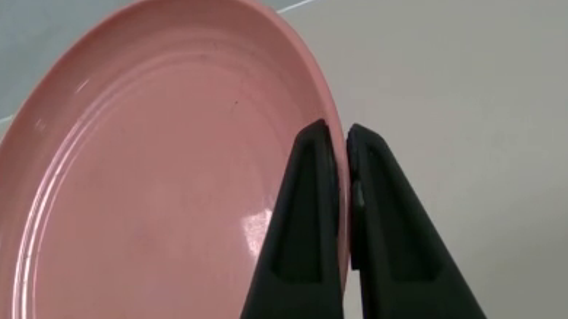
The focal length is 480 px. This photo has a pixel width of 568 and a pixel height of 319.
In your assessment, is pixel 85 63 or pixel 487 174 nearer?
pixel 85 63

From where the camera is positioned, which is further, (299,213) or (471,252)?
(471,252)

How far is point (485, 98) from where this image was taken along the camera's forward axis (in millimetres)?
395

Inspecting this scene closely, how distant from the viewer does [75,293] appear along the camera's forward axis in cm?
17.6

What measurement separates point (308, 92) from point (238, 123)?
0.036 meters

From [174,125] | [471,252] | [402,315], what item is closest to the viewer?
[402,315]

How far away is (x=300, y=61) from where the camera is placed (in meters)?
0.125

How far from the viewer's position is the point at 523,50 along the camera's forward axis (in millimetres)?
409

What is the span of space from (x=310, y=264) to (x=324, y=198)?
16mm

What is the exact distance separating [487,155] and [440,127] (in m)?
0.054

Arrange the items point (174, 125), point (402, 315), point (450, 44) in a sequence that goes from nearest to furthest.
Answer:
point (402, 315) → point (174, 125) → point (450, 44)

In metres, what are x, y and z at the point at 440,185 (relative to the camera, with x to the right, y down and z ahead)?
(0.120, 0.020, 0.360)

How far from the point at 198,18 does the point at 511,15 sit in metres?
0.389

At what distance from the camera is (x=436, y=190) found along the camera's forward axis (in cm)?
35.9

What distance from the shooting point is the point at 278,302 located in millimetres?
76

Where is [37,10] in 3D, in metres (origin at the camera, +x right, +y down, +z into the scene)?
(-0.438, -0.264, 0.847)

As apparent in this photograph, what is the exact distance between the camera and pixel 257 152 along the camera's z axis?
151 millimetres

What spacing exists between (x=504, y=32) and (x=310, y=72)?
388 millimetres

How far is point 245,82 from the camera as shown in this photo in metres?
0.158

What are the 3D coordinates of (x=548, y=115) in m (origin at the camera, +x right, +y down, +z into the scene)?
(0.203, -0.034, 0.352)

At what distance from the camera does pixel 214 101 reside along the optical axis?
165 mm

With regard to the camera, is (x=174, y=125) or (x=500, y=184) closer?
(x=174, y=125)

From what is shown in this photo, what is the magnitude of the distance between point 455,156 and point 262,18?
27.4cm
